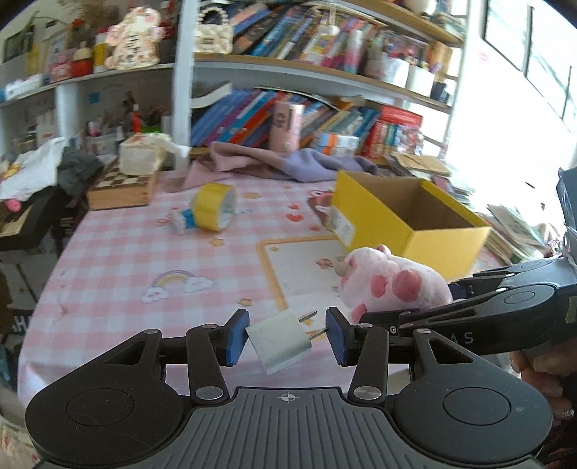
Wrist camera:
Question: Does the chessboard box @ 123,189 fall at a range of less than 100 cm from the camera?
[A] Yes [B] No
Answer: A

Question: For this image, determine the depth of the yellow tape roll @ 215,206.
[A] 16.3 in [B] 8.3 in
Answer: A

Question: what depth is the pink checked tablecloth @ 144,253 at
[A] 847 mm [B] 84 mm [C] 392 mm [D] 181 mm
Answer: C

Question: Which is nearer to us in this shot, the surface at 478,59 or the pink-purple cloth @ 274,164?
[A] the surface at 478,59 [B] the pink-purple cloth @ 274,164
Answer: B

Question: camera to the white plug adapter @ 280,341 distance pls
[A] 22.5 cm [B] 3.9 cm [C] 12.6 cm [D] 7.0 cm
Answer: C

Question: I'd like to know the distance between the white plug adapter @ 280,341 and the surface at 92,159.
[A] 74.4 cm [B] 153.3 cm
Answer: A

